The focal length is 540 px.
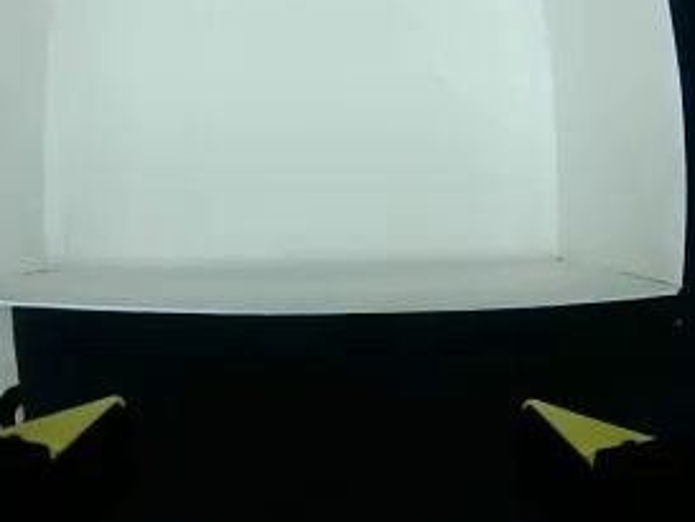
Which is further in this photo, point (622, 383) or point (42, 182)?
point (622, 383)

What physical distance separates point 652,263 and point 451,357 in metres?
0.161

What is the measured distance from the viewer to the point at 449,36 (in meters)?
0.337

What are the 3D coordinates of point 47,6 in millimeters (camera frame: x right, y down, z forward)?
(-220, -183, 315)

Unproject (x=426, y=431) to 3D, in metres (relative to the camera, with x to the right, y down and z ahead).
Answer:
(0.057, 0.122, 0.366)

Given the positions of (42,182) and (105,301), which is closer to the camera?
(105,301)

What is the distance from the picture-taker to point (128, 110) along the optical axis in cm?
33.3

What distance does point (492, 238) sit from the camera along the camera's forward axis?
1.156 feet

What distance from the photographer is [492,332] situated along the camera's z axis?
0.361 metres

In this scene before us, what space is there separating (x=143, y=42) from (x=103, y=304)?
8.32 inches

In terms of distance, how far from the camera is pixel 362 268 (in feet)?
1.114

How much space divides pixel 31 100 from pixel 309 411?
0.952 feet

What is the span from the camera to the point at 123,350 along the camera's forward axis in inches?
13.86

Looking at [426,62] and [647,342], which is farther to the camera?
[647,342]

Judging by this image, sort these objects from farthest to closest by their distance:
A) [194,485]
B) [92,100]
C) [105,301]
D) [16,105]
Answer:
[194,485]
[92,100]
[16,105]
[105,301]

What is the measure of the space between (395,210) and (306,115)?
8.5 centimetres

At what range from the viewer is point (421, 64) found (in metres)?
0.338

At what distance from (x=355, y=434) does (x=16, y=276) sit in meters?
0.251

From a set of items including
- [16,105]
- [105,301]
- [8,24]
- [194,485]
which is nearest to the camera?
[105,301]

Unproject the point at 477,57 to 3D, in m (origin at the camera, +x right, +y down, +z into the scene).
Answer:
(0.090, -0.137, 0.339)

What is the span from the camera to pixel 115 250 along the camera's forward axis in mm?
342

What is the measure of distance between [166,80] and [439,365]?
26.9cm

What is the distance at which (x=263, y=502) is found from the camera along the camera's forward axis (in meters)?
0.367
